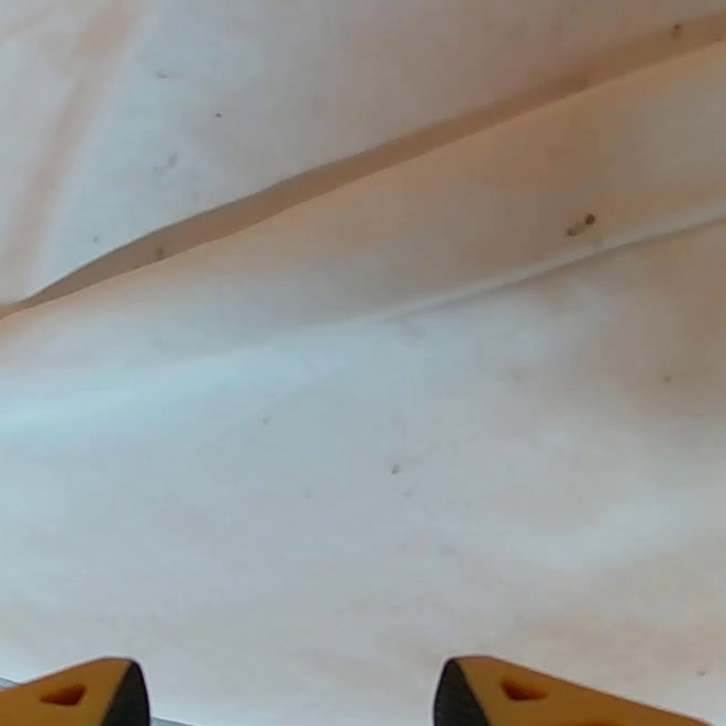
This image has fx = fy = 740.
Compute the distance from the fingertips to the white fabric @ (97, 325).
11.7 centimeters

